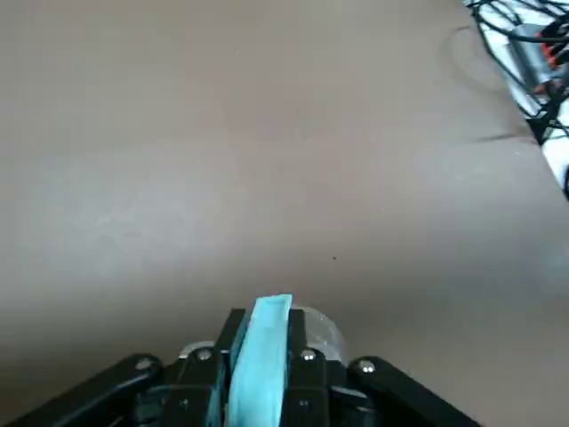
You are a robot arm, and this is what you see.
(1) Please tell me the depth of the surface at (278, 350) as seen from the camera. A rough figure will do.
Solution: 14 cm
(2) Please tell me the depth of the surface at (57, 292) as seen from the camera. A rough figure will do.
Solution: 34 cm
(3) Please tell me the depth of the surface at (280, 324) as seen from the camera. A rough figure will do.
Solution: 15 cm
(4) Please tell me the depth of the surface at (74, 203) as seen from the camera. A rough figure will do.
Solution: 37 cm
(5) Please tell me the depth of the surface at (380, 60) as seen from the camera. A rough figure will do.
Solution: 47 cm
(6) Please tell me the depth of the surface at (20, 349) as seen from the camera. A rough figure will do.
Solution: 32 cm
